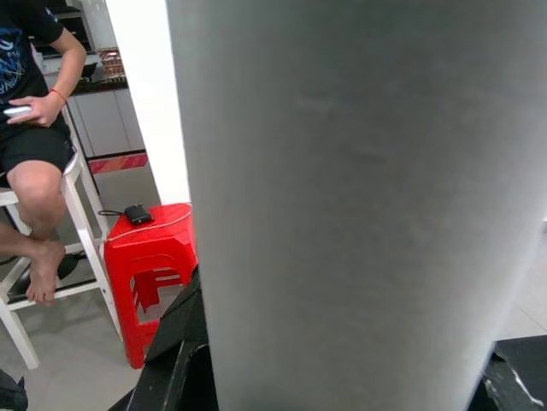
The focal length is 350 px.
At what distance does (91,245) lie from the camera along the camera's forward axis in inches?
42.72

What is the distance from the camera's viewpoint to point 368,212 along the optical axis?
0.04 metres

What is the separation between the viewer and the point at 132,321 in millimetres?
1103

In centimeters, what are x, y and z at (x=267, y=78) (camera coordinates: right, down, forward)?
(0.0, -1.4, 4.0)

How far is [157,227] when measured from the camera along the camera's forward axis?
1.06m

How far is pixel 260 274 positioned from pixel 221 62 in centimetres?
2.9

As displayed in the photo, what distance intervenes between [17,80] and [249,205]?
1255 mm

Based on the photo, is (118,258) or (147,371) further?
(118,258)

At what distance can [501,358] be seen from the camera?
65 millimetres

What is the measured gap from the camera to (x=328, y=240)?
4.6cm

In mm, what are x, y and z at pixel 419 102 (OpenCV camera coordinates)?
(17, -11, 39)

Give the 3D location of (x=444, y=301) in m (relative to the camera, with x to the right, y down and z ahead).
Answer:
(0.025, 0.015, 0.049)

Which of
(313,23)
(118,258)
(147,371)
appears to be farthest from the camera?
(118,258)

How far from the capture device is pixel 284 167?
0.141 feet

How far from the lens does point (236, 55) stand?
0.131ft

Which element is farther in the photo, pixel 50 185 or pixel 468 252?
pixel 50 185

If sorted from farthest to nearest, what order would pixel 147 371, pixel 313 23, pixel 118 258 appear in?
pixel 118 258 > pixel 147 371 > pixel 313 23

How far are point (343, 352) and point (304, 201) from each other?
0.03 metres

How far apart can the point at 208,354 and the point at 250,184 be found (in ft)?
0.13

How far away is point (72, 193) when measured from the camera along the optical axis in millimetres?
1058

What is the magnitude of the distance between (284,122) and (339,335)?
0.106ft

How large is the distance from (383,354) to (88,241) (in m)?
1.19
